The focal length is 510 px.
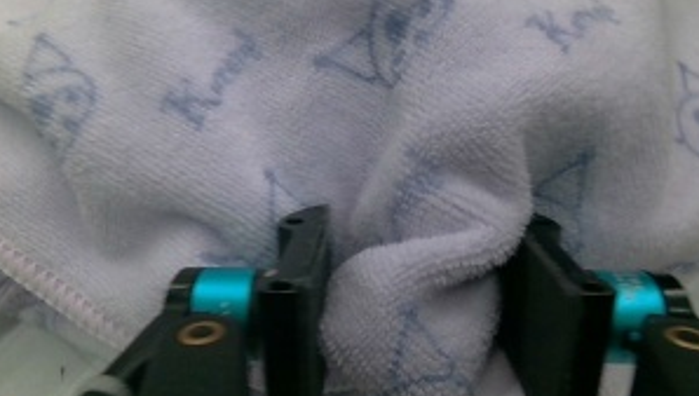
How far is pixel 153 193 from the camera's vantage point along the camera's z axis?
9.9cm

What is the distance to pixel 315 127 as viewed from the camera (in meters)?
0.10

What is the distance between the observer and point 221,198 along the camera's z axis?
0.10 meters

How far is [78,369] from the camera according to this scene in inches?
5.12

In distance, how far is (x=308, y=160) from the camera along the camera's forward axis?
10.4 centimetres

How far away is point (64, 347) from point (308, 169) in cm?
8.5

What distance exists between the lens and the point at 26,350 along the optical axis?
13.3 cm

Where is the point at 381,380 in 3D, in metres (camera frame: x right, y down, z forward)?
(0.005, 0.031, 0.085)

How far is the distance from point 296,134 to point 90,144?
3.9 cm

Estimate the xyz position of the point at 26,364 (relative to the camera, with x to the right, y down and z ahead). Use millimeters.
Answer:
(-85, 44, 134)

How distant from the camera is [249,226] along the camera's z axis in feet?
0.33

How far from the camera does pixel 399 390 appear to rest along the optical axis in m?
0.09

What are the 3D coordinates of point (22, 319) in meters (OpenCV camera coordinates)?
(-0.085, 0.032, 0.132)

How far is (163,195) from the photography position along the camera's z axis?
99 mm
